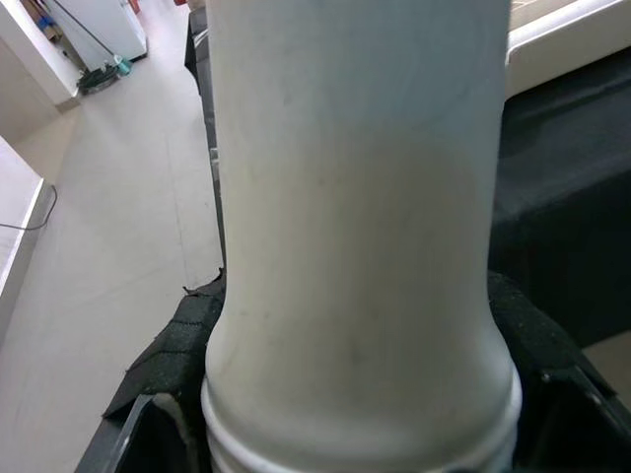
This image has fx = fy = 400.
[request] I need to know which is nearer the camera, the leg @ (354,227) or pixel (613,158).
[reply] The leg @ (354,227)
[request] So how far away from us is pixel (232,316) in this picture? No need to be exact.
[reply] 6 cm
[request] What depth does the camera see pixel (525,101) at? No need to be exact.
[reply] 23 cm
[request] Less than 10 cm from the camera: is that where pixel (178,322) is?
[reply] Yes
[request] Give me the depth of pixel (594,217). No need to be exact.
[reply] 18 cm
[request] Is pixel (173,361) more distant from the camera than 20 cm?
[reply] No
